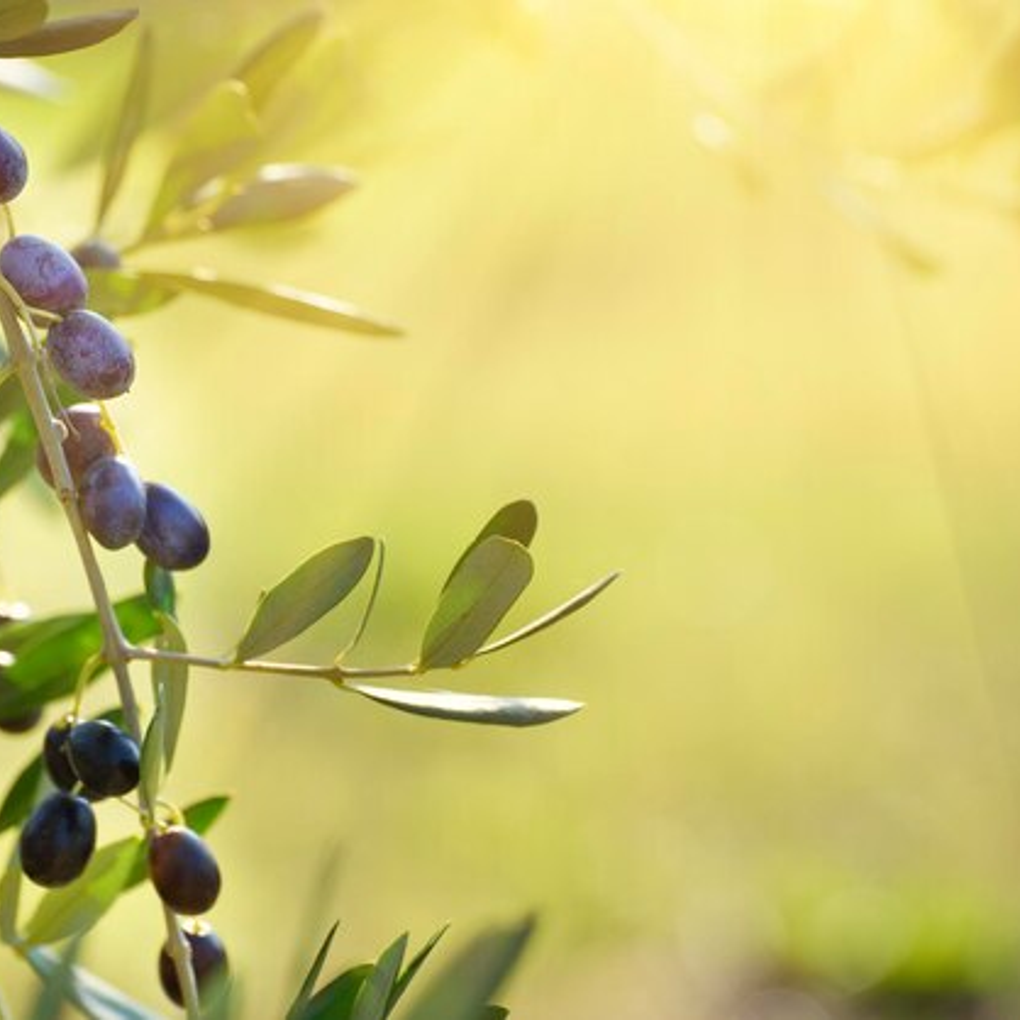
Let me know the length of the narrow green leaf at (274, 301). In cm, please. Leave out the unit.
5.5
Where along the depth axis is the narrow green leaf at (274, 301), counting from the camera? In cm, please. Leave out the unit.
62.6
